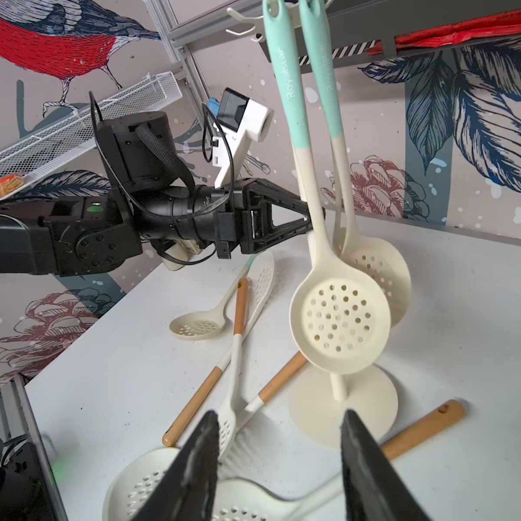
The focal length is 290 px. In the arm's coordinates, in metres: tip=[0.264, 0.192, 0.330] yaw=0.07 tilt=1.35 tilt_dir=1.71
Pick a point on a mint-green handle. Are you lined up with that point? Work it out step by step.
Mint-green handle: at (278, 24)
Going straight down, the gripper lands: below the image
Gap right in the image: about 0.023 m
Gap up in the image: about 0.198 m
Image right, in the arm's axes = (cos(yaw), sin(yaw)) = (cos(0.07), sin(0.07)) = (0.998, 0.070)
Image up, in the arm's axes = (-sin(yaw), cos(yaw)) = (-0.070, 0.998)
Move = gap right * image right + gap up * image up = 0.023 * (0.998, 0.070) + 0.198 * (-0.070, 0.998) = (0.009, 0.199) m
Target = tip + move = (0.264, 0.192) + (0.009, 0.199) = (0.273, 0.391) m
Distance to move = sqrt(0.009^2 + 0.199^2) = 0.199 m
Lined up (within 0.02 m)? 0.199 >= 0.02, so no
